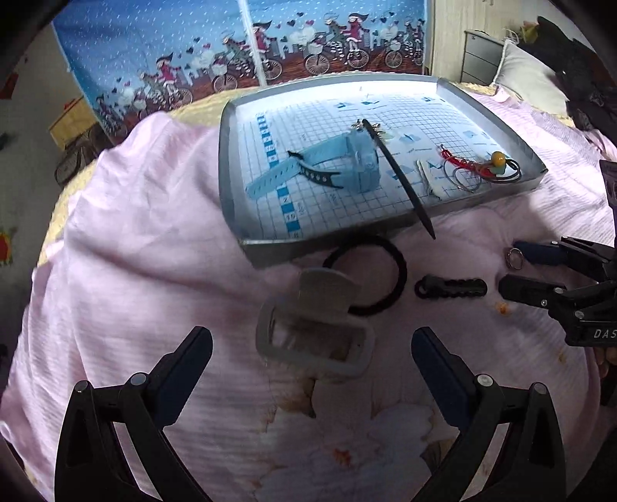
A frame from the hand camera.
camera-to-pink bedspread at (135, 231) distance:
6.6 in.
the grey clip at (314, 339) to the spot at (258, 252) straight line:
2.5 in.
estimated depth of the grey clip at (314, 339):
5.3 in.
